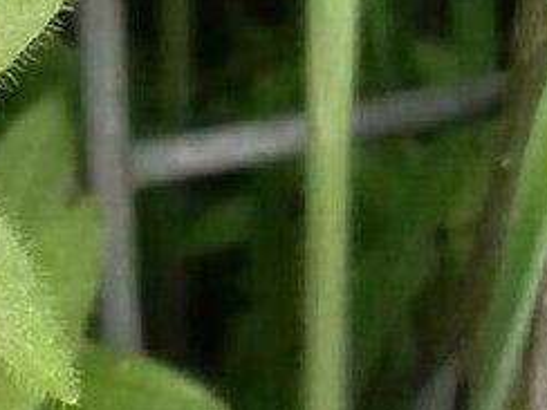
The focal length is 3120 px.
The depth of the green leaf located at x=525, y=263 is 202 mm.
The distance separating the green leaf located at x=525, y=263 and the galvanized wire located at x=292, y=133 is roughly 28 mm.
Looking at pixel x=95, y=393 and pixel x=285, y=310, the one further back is pixel x=285, y=310.
